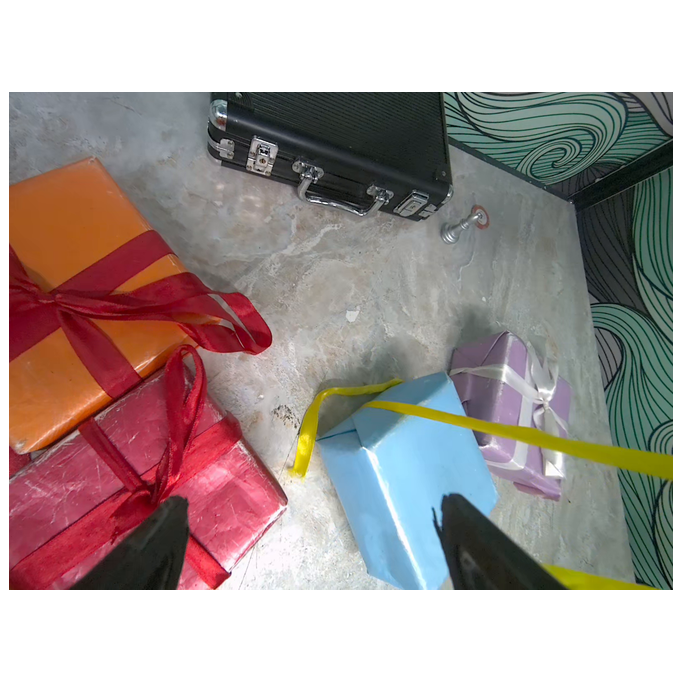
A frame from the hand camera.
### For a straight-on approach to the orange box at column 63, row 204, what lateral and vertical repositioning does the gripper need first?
I'd say 6.4 in left and 3.3 in up.

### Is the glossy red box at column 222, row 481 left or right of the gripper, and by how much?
Just about 2.5 in left.

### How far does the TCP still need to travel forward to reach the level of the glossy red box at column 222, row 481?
Something like 2.8 in.

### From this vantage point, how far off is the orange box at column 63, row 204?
Depth: 7.2 in.

